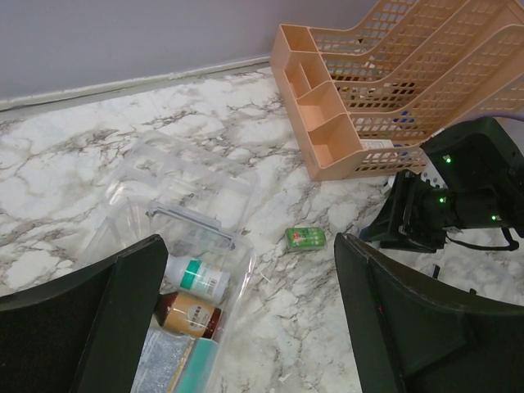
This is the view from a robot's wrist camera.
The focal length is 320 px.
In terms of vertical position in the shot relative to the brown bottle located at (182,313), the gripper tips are further up.
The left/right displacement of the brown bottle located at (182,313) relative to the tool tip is 89 mm left.
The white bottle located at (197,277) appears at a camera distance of 403 mm.
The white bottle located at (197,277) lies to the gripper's left.
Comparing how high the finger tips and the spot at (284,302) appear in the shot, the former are higher.
